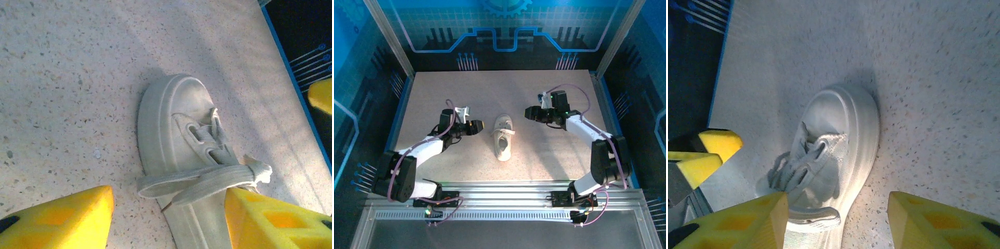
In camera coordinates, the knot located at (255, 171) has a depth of 165 millimeters.
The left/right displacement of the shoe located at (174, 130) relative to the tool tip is 4 millimeters right.
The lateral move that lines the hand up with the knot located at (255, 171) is 71 millimeters right.
